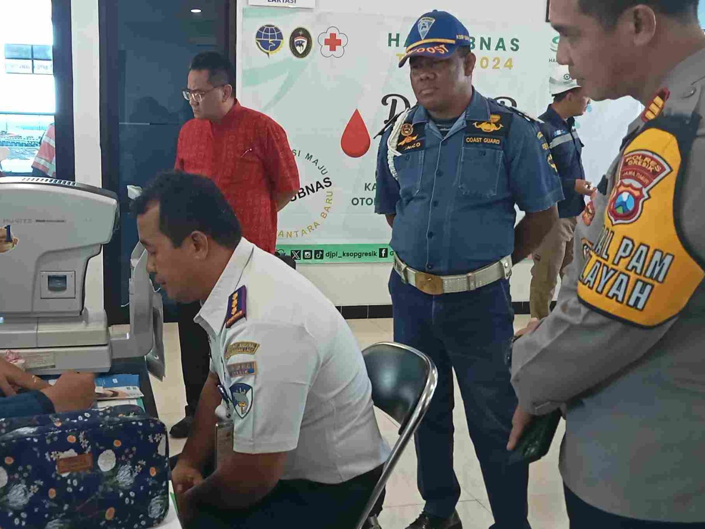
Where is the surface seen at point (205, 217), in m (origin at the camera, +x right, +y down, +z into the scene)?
(-0.28, -0.09, 1.40)

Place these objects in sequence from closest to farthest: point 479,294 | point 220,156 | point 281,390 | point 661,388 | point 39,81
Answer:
1. point 661,388
2. point 281,390
3. point 479,294
4. point 220,156
5. point 39,81

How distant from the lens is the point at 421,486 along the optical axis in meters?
2.23

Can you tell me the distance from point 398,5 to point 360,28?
29cm

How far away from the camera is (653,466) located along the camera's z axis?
3.25ft

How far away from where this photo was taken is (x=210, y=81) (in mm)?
2809

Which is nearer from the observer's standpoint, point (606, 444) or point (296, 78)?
point (606, 444)

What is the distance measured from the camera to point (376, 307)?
16.5 ft

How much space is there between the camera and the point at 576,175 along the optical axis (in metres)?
3.43

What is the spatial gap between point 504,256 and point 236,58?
2.90 metres

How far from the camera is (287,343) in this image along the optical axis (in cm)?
126

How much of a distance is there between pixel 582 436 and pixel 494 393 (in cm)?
98

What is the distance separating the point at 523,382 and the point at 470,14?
419cm

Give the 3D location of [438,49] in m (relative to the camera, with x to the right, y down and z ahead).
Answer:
(0.22, -0.56, 1.96)

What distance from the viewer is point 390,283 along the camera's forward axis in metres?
2.30

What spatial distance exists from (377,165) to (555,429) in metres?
1.35

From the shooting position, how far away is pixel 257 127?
2.97 meters

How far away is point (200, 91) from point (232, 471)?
6.26 ft

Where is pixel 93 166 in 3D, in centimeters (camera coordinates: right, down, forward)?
(-156, -59, 431)

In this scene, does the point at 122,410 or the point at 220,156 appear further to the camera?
the point at 220,156

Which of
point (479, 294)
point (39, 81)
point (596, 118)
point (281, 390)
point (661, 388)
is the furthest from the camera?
point (596, 118)

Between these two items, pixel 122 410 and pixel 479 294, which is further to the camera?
pixel 479 294

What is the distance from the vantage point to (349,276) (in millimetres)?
4916
